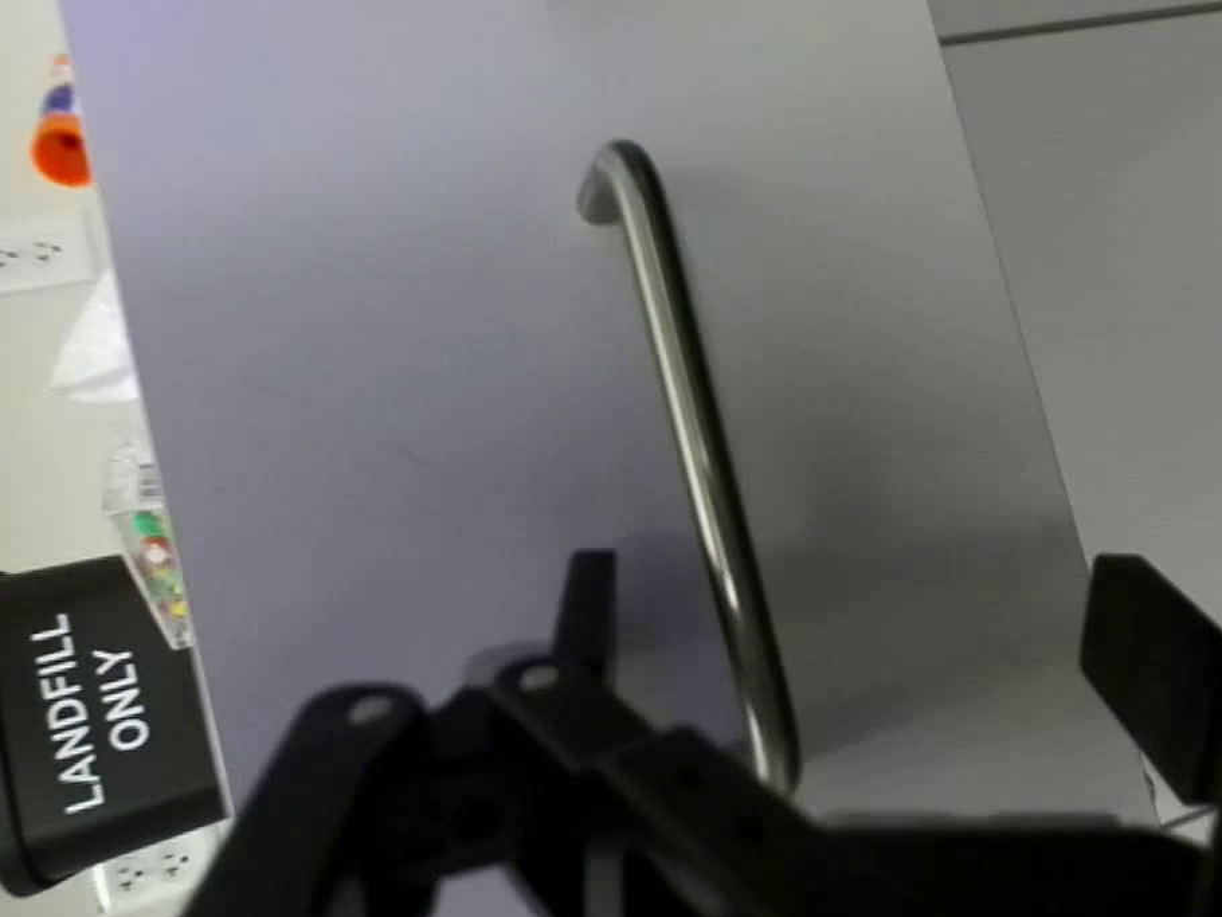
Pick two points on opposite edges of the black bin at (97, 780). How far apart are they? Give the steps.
Actual span ≈ 17.2 cm
Edges: (59, 566), (111, 857)
Apparent span = √((111 - 59)² + (857 - 566)²) = 296 px
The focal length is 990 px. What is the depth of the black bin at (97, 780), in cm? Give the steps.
Distance from the camera = focal length × actual span / apparent span = 990 × 17.2 / 296 = 57.5 cm
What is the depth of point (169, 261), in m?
0.170
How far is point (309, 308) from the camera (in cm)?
17.3
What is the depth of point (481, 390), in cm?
17.5
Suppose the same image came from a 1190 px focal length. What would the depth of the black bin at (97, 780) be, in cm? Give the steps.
Distance from the camera = focal length × actual span / apparent span = 1190 × 17.2 / 296 = 69.1 cm
